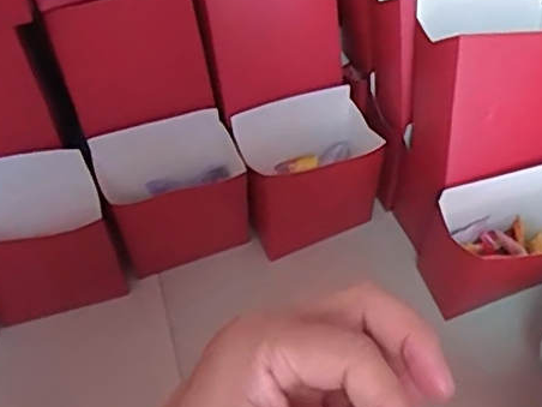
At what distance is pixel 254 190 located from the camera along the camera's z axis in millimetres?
798

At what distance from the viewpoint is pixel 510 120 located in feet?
2.288

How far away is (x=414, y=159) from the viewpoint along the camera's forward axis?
2.577 ft

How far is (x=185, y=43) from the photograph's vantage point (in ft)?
2.500

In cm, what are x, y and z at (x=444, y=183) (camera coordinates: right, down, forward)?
(18.3, -2.3, 72.0)

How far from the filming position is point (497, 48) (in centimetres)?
65.9

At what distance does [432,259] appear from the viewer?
83.0cm

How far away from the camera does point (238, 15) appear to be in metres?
0.758

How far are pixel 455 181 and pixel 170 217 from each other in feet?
1.038

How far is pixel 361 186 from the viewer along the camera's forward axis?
0.838 m

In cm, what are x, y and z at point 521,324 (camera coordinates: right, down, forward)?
(31.2, 14.7, 85.9)

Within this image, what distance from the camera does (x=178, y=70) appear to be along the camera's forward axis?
77.7 centimetres

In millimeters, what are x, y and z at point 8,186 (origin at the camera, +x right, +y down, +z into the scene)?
(-289, -22, 810)
